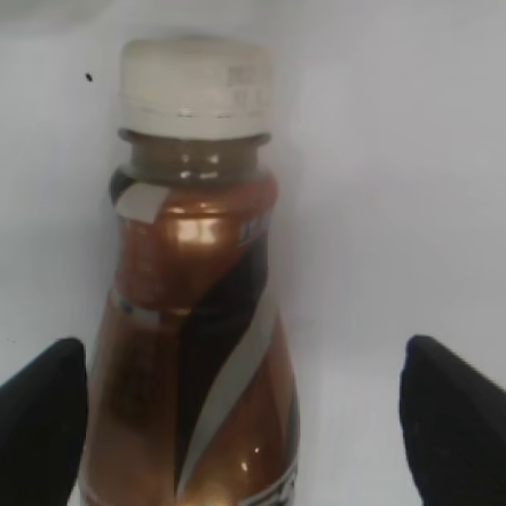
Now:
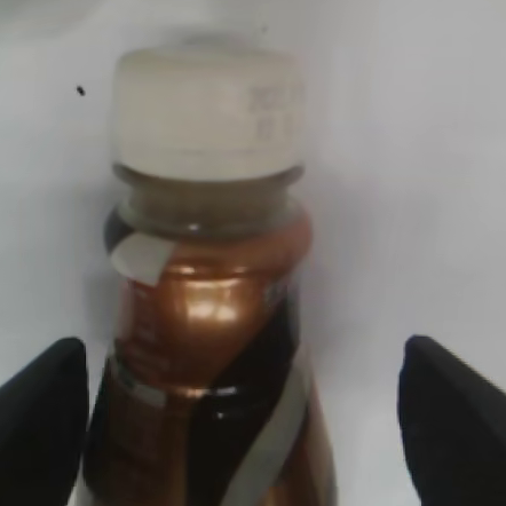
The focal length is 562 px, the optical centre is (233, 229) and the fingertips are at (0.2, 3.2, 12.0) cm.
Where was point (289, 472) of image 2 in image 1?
[257, 383]
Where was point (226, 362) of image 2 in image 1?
[209, 286]
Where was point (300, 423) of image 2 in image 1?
[267, 346]
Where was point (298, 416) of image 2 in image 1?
[265, 340]
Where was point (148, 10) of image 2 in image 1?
[147, 12]
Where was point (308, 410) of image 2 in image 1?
[274, 339]
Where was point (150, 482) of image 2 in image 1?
[147, 390]
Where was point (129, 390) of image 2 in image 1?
[129, 315]
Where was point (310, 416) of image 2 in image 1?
[275, 341]
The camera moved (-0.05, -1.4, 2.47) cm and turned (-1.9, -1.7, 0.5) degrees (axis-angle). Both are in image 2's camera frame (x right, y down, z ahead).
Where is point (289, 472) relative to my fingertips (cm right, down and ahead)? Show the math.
Match in image 1: (257, 383)
Lens distortion: small
Corrected for the turn = (257, 383) rotated by (1.9, 1.7, -0.5) degrees = (275, 363)
Shift in y = 363 - 472 = -109 px
Pixels from centre = 363 - 229 = 134 px
Depth = (focal length * move down - pixels from centre * move ahead) / shift = (562 * (-1.4) - 134 * 2.47) / (-109) = (-786.8 - 330.98) / (-109) = -1117.78 / (-109) = 10.3 cm
Right of the camera = (x - centre x) * depth / focal length = (289 - 233) * 10.3 / 562 = 1.0 cm
Down from the camera = (y - centre y) * depth / focal length = (472 - 229) * 10.3 / 562 = 4.5 cm
Offset = (right, down, depth) - fingertips = (1.0, 4.5, 10.3) - (0.2, 3.2, 12.0) = (0.8, 1.3, -1.7) cm
Between the fingers? yes
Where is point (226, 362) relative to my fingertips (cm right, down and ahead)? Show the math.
Match in image 1: (209, 286)
Lens distortion: small
Corrected for the turn = (209, 286) rotated by (1.9, 1.7, -0.5) degrees = (226, 267)
Shift in y = 267 - 362 = -95 px
Pixels from centre = 267 - 229 = 38 px
Depth = (focal length * move down - pixels from centre * move ahead) / shift = (562 * (-1.4) - 38 * 2.47) / (-95) = (-786.8 - 93.86) / (-95) = -880.66 / (-95) = 9.3 cm
Right of the camera = (x - centre x) * depth / focal length = (226 - 233) * 9.3 / 562 = -0.1 cm
Down from the camera = (y - centre y) * depth / focal length = (362 - 229) * 9.3 / 562 = 2.2 cm
Offset = (right, down, depth) - fingertips = (-0.1, 2.2, 9.3) - (0.2, 3.2, 12.0) = (-0.3, -1.0, -2.7) cm
Between the fingers? no
